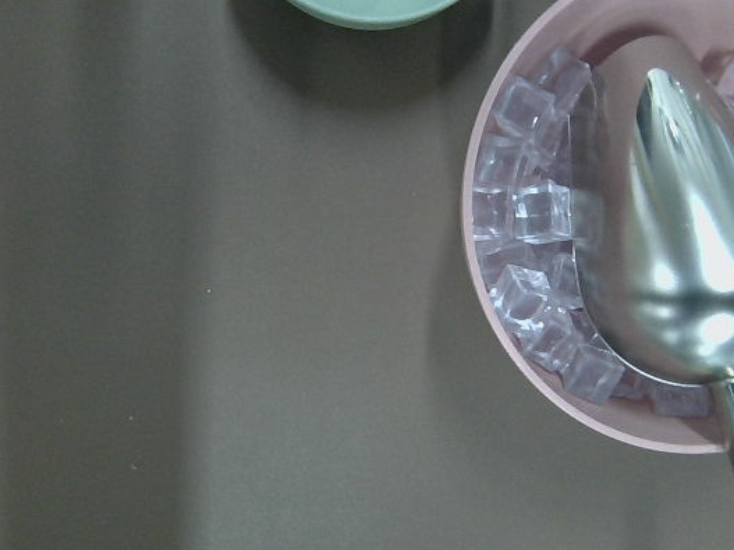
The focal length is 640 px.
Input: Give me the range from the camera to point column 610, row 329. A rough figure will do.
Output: About 11 inches from the camera.
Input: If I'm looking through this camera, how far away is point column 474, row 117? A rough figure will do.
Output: Roughly 13 inches from the viewpoint.
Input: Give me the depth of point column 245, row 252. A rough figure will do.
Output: About 13 inches from the camera.
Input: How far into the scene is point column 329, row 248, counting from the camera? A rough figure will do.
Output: Somewhere near 13 inches.
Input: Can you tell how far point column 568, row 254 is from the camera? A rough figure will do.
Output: Somewhere near 11 inches.
